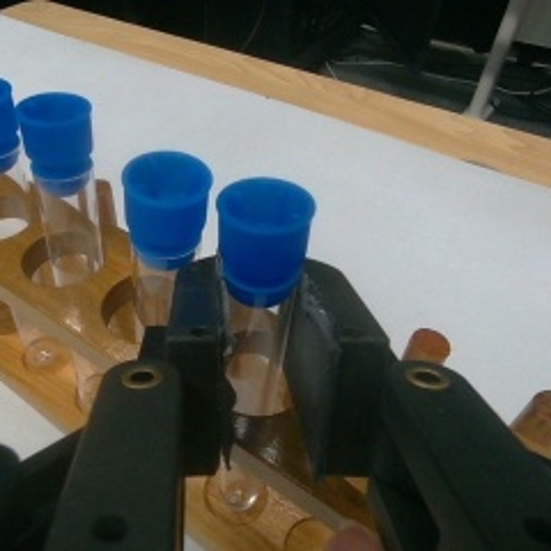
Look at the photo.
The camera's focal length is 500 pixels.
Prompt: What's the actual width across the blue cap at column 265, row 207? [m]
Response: 0.012 meters wide.

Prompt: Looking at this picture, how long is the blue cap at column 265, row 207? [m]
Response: around 0.019 meters

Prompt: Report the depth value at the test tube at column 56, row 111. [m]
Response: I'd estimate 0.111 meters.

